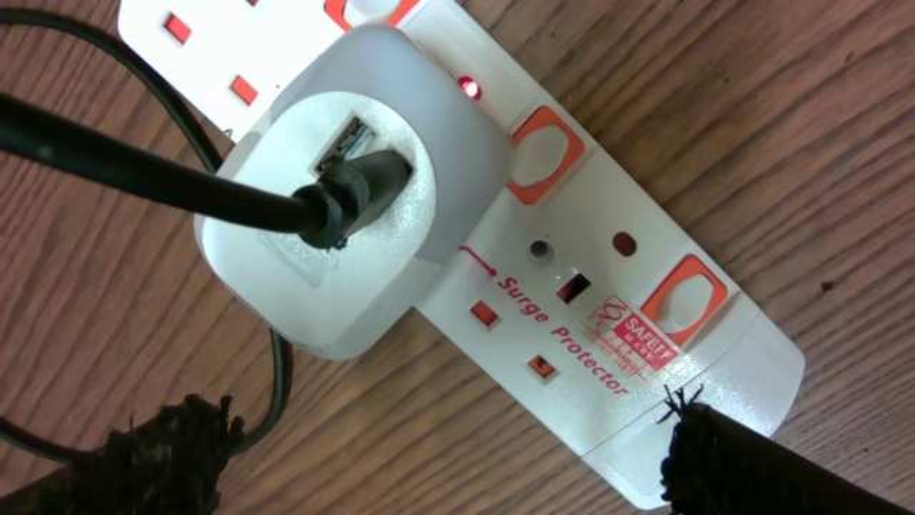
(1) I want to know the distance between the gripper fingertips and the power strip located at (579,298). In millimeters, please. No need to be exact.
Solution: 49
(2) For the next grasp on the white adapter located at (373,99), shift left or shift right?
Solution: left
(3) Compute the up-down displacement of the white adapter located at (373,99) from the gripper's pointing axis in the tool frame. In millimeters, please. No need to be exact. Use signs: + is down.
Solution: -62
(4) If the hand keeps moving straight where it points, how far until the fingertips are level with the white adapter located at (373,99)? In millimeters, please. No need to be exact.
Solution: 15
